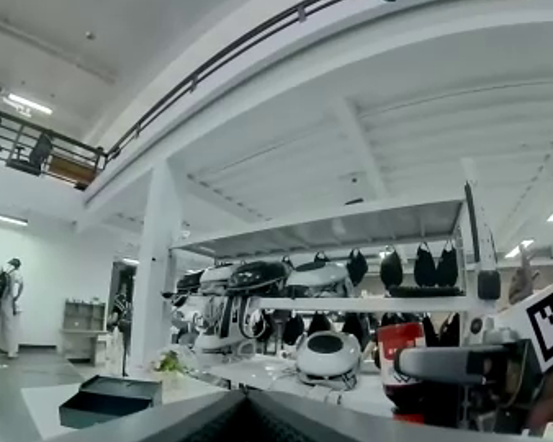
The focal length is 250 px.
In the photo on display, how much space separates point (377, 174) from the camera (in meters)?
2.345

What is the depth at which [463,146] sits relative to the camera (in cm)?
225.2

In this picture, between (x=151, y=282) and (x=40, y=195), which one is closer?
(x=151, y=282)

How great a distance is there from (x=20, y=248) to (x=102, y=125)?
338.6 centimetres

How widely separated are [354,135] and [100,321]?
513.7 centimetres

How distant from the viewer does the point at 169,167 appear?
2136 mm

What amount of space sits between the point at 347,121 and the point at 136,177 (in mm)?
2074

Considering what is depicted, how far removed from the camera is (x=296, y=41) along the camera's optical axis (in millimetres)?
1535

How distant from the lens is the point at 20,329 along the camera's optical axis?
2.592 metres

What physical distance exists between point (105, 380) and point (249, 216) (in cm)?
314.3

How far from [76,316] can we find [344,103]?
5.246 meters

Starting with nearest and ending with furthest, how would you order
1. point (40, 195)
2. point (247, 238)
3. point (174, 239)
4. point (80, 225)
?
point (247, 238) → point (174, 239) → point (40, 195) → point (80, 225)

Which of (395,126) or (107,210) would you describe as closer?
(395,126)

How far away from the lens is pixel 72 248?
3762mm

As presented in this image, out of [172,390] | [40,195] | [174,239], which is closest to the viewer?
[172,390]

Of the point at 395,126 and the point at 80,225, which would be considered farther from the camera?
the point at 80,225

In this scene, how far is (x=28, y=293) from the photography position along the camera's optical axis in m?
2.890

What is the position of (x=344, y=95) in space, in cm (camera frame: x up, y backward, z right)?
(83.9, -160.7, 45.5)

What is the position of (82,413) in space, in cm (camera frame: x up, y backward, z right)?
(-48.2, -40.0, -50.0)

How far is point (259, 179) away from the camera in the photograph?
3.021 meters

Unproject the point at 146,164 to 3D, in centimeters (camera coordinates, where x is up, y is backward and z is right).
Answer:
(61.2, -232.6, -129.5)

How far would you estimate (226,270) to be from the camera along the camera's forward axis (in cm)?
146.0

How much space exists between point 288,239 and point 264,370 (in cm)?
83.6
